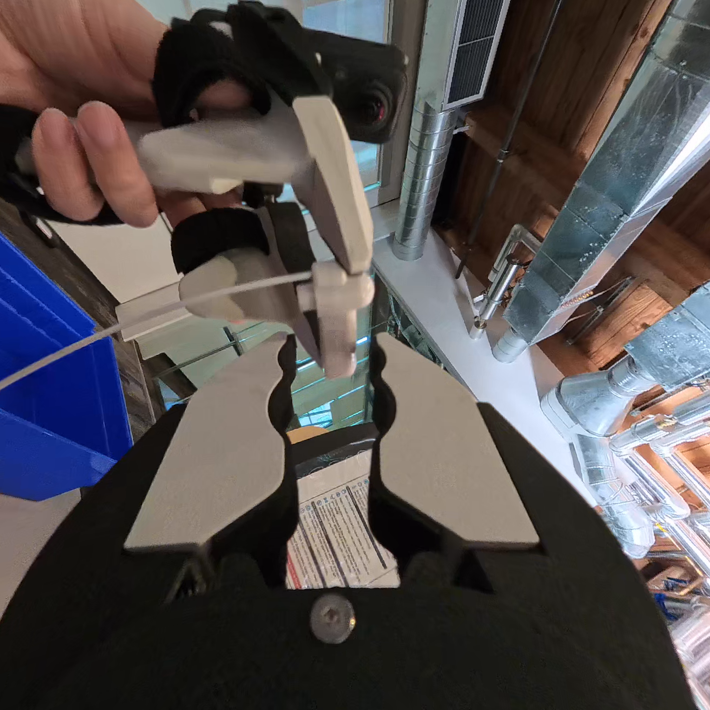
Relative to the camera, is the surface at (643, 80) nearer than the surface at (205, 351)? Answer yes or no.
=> yes
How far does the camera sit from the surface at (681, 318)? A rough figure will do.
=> 1.8 metres
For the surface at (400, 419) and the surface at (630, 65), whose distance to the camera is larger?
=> the surface at (630, 65)
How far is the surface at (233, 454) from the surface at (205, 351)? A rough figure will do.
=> 4.6 metres
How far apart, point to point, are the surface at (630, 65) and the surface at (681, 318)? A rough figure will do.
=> 1.4 metres
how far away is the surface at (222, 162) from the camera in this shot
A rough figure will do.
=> 0.1 metres
